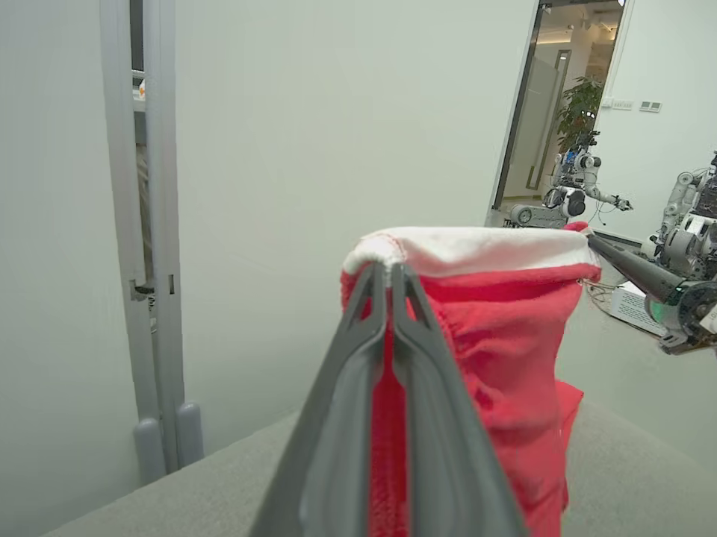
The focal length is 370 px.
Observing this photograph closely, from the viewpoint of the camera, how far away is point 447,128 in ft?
3.011

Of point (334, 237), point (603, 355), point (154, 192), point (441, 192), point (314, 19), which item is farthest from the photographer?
point (603, 355)

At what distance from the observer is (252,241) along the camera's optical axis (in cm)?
66.8

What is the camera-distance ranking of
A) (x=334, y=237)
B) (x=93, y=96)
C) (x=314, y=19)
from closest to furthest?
(x=93, y=96), (x=314, y=19), (x=334, y=237)

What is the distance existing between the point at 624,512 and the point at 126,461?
0.773 m

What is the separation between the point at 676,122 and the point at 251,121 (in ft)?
12.996

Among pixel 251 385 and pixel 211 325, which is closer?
pixel 211 325

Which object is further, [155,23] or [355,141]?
[355,141]

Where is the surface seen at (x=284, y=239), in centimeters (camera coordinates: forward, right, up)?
(71.3, -14.2, 5.7)

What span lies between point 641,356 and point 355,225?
1567mm

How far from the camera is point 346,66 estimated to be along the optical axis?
2.186 ft

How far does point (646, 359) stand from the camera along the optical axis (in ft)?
5.087

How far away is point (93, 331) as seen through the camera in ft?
1.800

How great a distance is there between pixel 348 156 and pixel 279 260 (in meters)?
0.255

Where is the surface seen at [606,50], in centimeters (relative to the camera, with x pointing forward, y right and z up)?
(342.9, 251.8, 221.8)

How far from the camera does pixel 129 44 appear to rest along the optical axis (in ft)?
1.487

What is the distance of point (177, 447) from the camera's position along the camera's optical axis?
723 millimetres

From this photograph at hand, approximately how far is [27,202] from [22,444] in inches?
14.29

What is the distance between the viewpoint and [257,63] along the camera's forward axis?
0.562m

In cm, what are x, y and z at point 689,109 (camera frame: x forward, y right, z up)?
(288.1, 286.3, 137.8)

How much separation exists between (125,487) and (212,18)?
2.624ft

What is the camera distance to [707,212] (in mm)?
2142

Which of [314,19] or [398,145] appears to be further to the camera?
[398,145]
